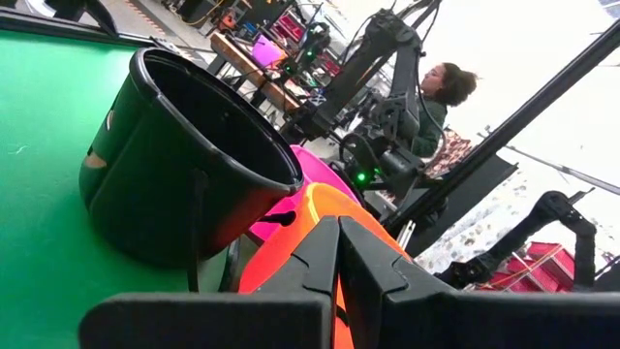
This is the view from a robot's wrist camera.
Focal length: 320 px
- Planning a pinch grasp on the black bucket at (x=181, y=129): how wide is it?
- Maybe 14.3 cm.
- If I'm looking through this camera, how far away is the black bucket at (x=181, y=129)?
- 20.4 cm, roughly.
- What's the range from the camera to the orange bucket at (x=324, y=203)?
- 33.8 cm.
